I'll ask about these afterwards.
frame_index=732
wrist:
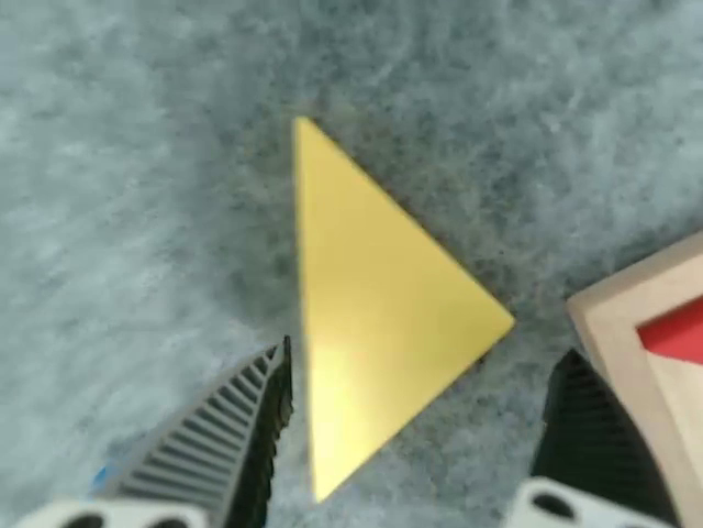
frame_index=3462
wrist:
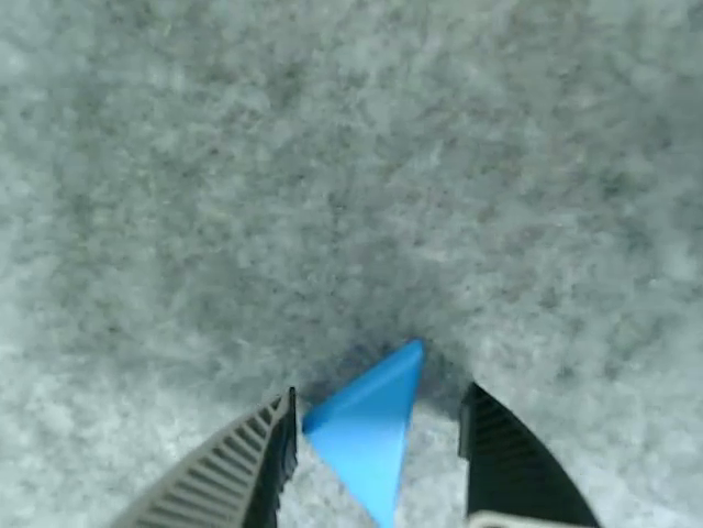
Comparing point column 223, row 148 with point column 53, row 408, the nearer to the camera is point column 223, row 148.
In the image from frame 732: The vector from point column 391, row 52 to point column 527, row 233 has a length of 2.2 inches.
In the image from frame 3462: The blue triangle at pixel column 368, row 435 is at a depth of 4.4 inches.
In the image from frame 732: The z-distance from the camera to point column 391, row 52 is 4.5 inches.
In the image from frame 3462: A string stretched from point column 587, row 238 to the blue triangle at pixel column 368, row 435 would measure 2.5 inches.
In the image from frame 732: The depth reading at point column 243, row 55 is 4.6 inches.
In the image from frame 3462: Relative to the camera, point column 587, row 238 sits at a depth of 4.3 inches.
